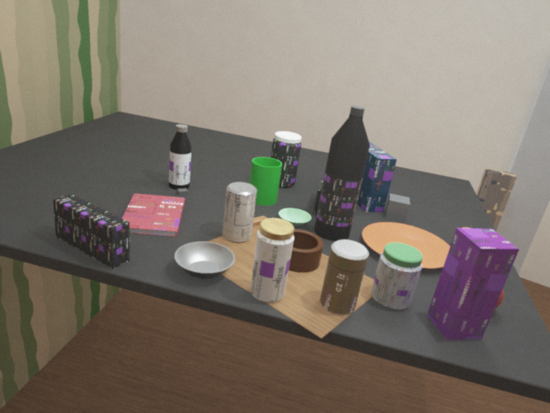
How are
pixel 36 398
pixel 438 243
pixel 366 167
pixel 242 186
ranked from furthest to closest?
pixel 36 398 > pixel 366 167 > pixel 438 243 > pixel 242 186

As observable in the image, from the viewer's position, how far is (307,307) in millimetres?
794

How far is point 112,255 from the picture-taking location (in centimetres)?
80.9

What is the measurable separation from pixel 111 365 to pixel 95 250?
115.0 cm

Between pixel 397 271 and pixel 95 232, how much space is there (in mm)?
560

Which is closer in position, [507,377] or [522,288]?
[507,377]

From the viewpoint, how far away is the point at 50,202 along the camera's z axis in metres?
1.030

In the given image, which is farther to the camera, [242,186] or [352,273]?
[242,186]

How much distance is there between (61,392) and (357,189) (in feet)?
4.531

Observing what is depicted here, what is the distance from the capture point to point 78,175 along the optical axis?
3.928 ft

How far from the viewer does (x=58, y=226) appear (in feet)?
2.881

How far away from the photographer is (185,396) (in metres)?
1.695

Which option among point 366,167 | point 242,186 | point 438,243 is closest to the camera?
point 242,186

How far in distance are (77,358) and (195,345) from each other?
481 mm

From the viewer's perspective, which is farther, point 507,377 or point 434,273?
point 434,273

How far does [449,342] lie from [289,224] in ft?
1.132

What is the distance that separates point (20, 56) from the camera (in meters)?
1.290

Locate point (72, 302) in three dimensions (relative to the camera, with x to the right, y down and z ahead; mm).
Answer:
(-847, 401, 1833)

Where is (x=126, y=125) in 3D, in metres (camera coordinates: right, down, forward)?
(-0.571, -0.311, 1.688)

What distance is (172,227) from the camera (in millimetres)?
973

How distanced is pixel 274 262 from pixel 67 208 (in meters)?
0.421

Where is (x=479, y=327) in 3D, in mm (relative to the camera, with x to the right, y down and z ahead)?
(357, 211, 766)

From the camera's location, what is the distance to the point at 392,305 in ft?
2.668
